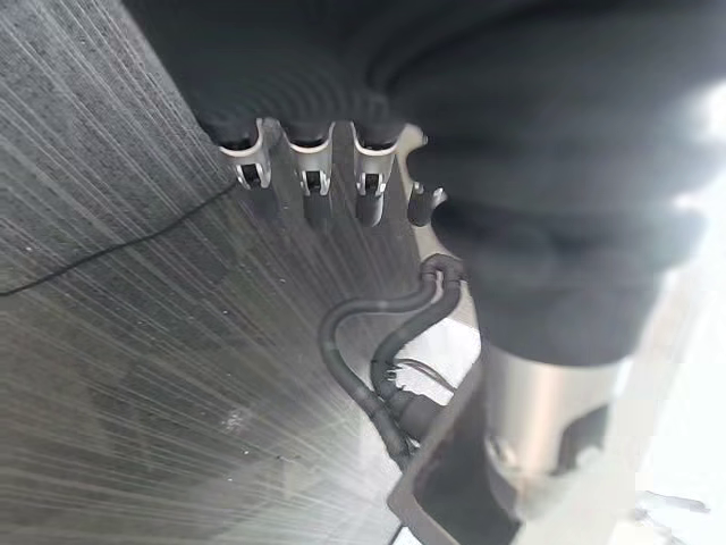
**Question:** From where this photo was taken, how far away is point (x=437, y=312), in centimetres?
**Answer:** approximately 75.0 centimetres

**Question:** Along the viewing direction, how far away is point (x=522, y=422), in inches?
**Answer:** approximately 3.2 inches

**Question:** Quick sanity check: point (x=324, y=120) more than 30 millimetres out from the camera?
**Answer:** yes

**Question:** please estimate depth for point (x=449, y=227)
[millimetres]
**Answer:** approximately 69 millimetres

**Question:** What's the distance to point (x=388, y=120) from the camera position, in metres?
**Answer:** approximately 0.077 metres

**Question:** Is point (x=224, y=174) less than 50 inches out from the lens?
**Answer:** yes

